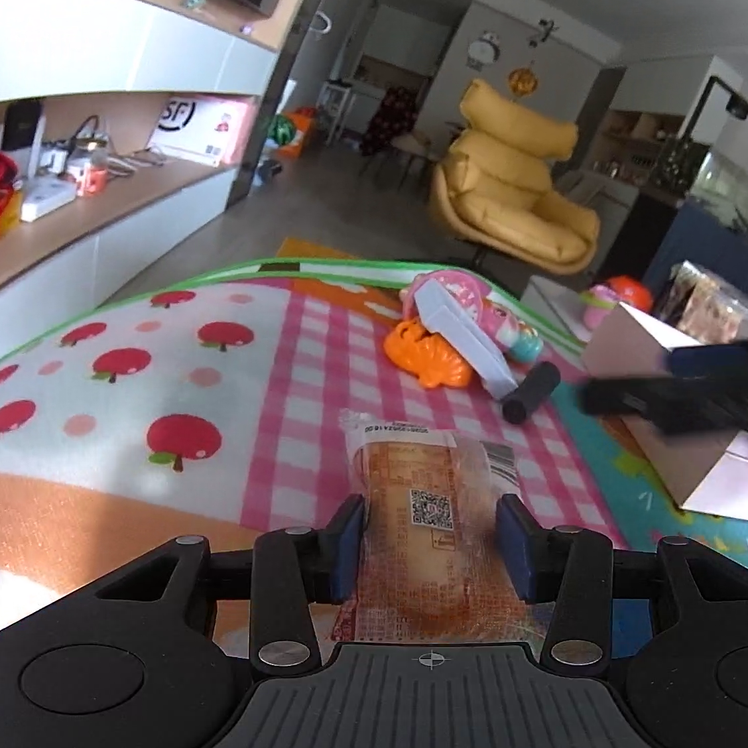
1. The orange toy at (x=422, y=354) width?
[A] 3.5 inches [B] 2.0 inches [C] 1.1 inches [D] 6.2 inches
C
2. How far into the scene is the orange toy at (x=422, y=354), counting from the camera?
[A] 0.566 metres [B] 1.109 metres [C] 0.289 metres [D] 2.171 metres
C
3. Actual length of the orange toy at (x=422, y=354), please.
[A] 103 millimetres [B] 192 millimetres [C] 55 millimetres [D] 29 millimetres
C
